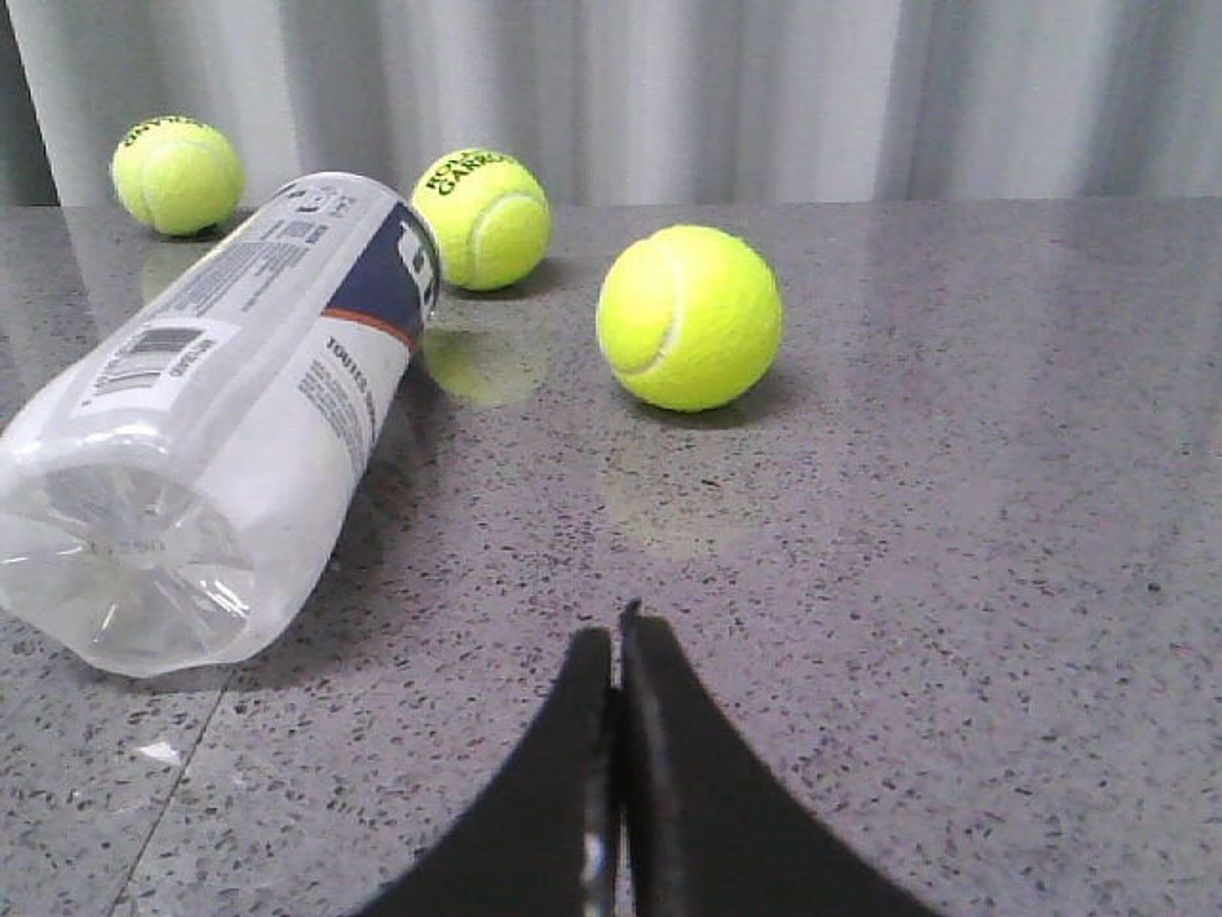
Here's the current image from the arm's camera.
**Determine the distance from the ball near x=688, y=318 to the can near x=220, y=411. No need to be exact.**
15 cm

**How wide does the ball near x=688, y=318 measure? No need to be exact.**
7 cm

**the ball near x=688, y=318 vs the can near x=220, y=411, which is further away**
the ball

